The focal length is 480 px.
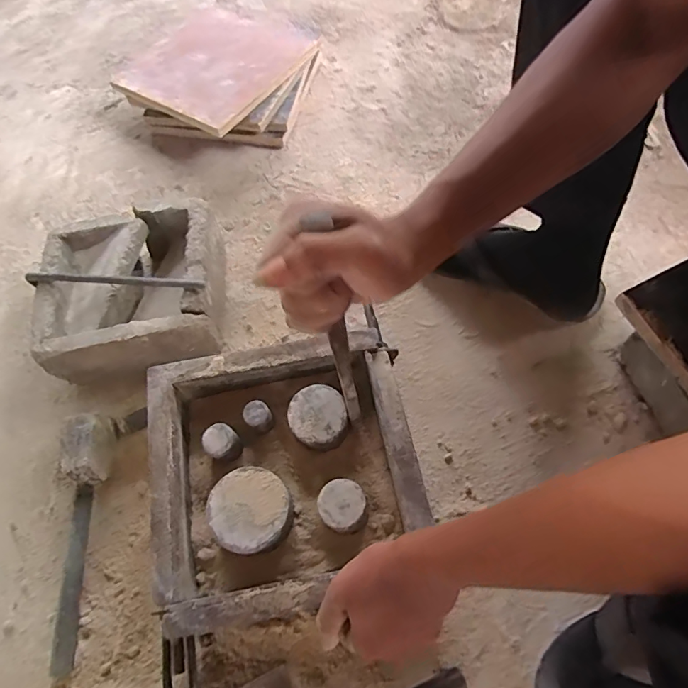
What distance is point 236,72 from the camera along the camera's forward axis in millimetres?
785

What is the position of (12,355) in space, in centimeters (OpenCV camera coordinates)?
(-44.4, 1.6, 64.3)

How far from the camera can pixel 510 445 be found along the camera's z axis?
1.884ft

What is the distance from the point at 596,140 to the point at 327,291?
230 mm

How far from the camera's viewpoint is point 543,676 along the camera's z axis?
464mm

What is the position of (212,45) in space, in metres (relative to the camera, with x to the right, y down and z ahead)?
(-0.226, -0.512, 0.823)

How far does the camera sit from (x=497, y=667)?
47.5cm

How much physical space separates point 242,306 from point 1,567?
408 mm

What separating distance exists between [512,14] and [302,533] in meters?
0.974

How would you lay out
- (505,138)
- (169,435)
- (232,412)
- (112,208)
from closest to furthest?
1. (505,138)
2. (169,435)
3. (232,412)
4. (112,208)

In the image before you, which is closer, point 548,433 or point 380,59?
point 548,433

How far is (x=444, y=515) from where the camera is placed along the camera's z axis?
540 millimetres

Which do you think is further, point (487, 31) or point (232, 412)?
point (487, 31)

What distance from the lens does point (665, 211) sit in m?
0.710

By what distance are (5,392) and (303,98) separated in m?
0.642

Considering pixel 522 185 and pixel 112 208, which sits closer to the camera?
pixel 522 185

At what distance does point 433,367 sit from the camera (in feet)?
2.037

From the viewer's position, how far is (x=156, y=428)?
46.7 cm

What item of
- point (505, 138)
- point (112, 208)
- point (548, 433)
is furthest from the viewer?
point (112, 208)

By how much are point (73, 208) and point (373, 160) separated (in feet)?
1.562

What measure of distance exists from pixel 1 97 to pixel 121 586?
2.841ft

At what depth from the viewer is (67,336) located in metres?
0.553

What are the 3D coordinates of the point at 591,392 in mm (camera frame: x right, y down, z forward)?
(308, 61, 597)
